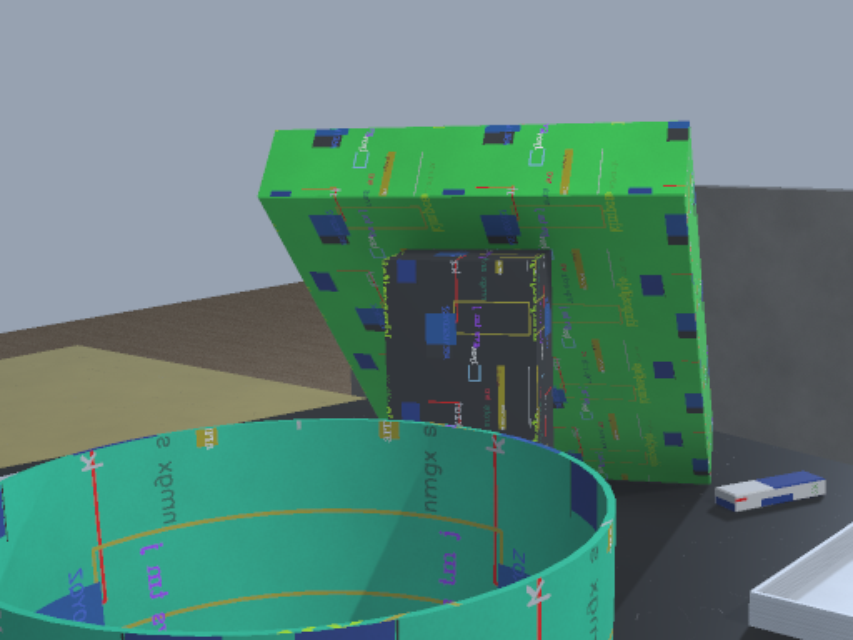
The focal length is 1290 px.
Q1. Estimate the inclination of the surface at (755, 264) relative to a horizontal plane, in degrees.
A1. 90°

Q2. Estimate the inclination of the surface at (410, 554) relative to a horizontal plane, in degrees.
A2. 87°

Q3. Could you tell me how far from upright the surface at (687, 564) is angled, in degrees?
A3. 90°

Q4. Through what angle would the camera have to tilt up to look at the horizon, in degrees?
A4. 10°

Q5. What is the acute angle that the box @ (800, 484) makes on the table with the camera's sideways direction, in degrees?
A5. 25°

